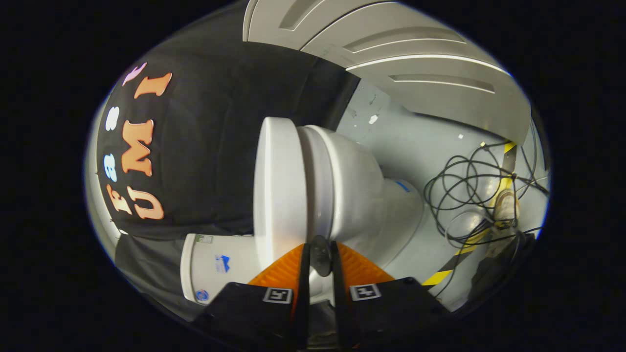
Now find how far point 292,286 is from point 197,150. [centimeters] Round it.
103
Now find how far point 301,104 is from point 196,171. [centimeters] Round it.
83
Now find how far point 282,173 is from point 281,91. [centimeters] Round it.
87
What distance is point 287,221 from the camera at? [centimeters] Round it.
15
